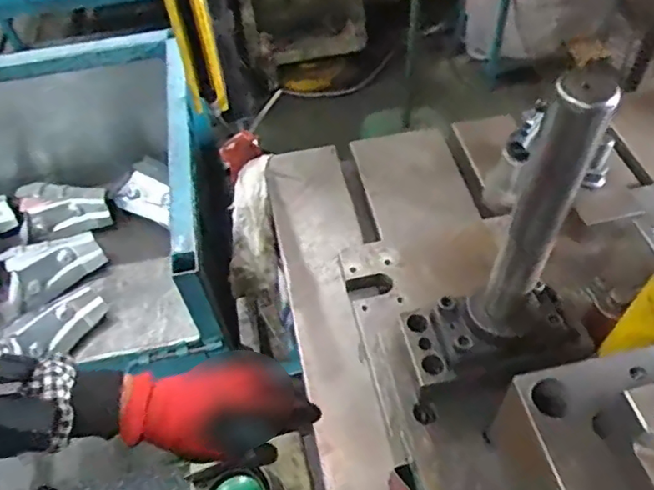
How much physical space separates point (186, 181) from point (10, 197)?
2.222ft

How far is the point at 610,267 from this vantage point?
695 millimetres

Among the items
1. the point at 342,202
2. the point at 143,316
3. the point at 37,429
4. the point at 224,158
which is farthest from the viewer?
the point at 143,316

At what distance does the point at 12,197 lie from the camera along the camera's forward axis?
4.313ft

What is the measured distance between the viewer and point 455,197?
86.6cm

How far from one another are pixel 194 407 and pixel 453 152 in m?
0.563

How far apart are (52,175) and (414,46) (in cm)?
197.3

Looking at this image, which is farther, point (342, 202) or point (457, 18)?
point (457, 18)

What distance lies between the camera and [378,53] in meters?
2.760

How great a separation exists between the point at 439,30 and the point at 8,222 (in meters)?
2.108

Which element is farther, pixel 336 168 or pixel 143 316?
pixel 143 316

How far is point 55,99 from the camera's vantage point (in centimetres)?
119.1

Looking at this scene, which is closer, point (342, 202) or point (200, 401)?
point (200, 401)

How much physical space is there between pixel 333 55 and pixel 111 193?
168.2cm

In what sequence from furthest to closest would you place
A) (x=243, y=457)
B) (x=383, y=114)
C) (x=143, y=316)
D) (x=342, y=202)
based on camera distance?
(x=383, y=114) → (x=143, y=316) → (x=342, y=202) → (x=243, y=457)

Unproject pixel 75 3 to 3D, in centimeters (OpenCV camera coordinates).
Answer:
(-76.9, -73.9, 170.4)

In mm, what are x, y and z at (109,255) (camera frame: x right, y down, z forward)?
(-509, 24, 1305)

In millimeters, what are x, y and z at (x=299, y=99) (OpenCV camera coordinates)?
(-133, -713, 2729)

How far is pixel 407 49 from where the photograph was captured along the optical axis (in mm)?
2747

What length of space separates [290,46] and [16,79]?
5.681 ft

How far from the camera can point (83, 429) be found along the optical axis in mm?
448

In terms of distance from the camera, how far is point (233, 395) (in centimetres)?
47.6

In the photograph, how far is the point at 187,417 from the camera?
1.507ft
